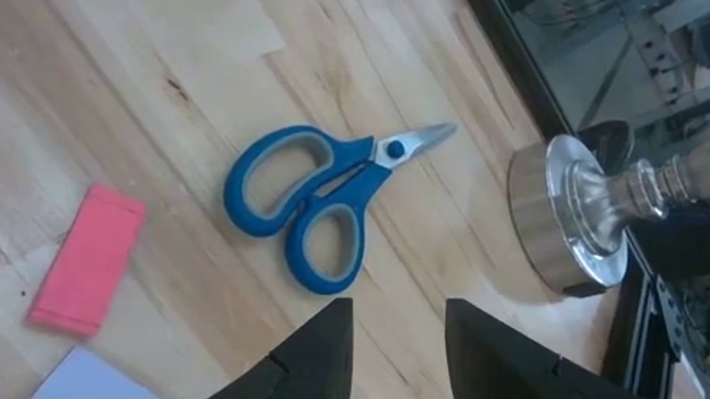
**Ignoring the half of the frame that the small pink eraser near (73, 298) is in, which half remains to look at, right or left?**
right

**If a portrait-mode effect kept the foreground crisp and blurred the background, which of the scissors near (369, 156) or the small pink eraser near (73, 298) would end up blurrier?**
the scissors

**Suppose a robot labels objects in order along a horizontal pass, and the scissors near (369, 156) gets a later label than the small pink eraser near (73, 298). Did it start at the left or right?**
left

